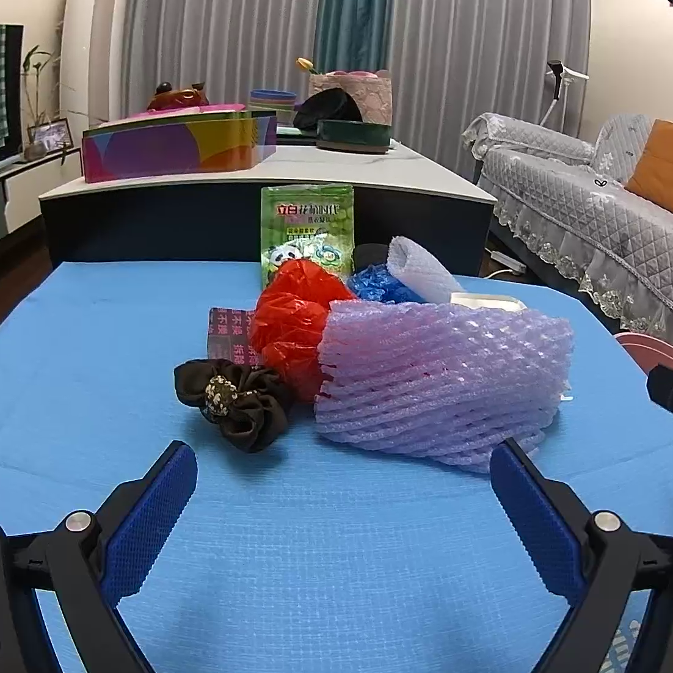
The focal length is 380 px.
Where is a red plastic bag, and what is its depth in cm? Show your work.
Position in the image: (292, 310)
Edge pixels: (278, 371), (319, 267)
Span in the image = sqrt((319 - 278)**2 + (371 - 267)**2) = 112 px
True span ~ 6.3 cm
Depth = focal length * true span / span in the image = 380 * 6.3 / 112 = 21.4 cm
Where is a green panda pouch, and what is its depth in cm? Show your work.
Position in the image: (306, 221)
Edge pixels: (261, 236), (353, 234)
Span in the image = sqrt((353 - 261)**2 + (236 - 234)**2) = 92 px
True span ~ 9.7 cm
Depth = focal length * true span / span in the image = 380 * 9.7 / 92 = 40.1 cm
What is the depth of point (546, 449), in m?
0.223
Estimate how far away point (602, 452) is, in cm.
21.9
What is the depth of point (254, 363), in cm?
22.9
